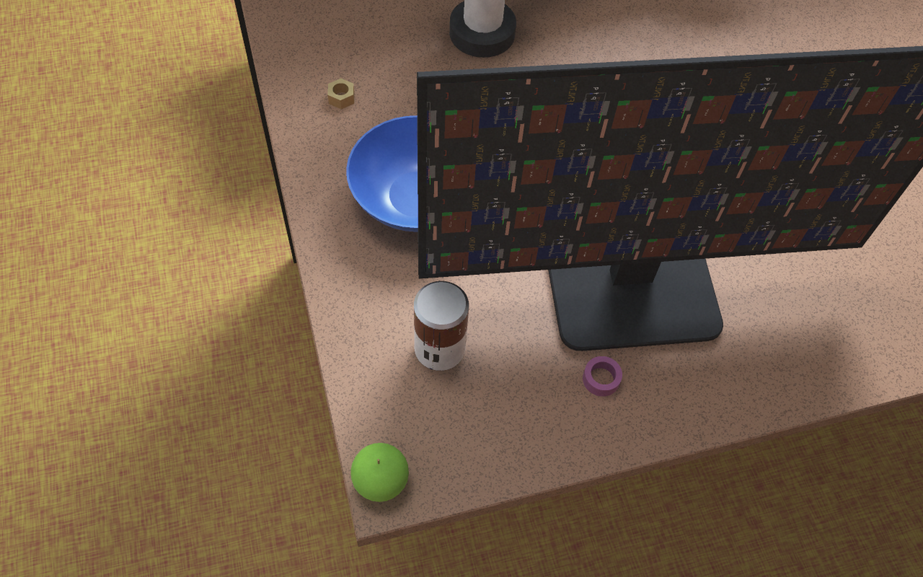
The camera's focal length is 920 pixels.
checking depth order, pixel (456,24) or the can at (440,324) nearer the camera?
the can at (440,324)

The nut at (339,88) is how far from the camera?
140.7 centimeters

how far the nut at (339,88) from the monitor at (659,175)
58.9 centimeters

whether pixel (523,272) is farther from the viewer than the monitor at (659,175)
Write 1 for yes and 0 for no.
1

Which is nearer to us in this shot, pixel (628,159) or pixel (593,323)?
pixel (628,159)

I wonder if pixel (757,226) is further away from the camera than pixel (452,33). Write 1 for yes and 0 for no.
0

